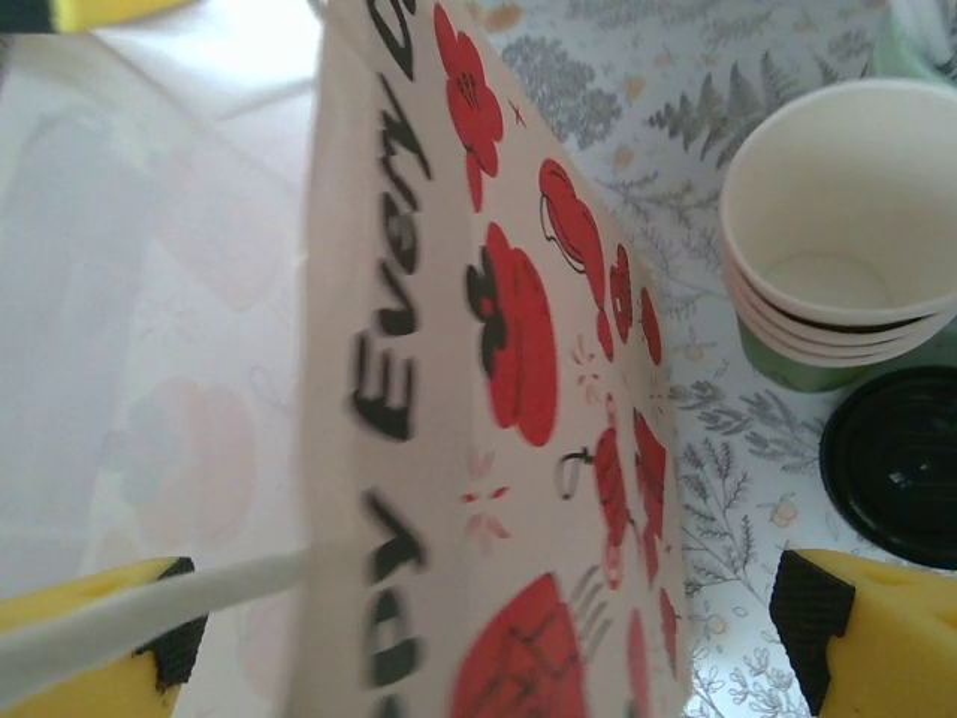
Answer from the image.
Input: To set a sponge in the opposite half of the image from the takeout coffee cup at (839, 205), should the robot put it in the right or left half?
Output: left
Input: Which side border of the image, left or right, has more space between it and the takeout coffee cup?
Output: left
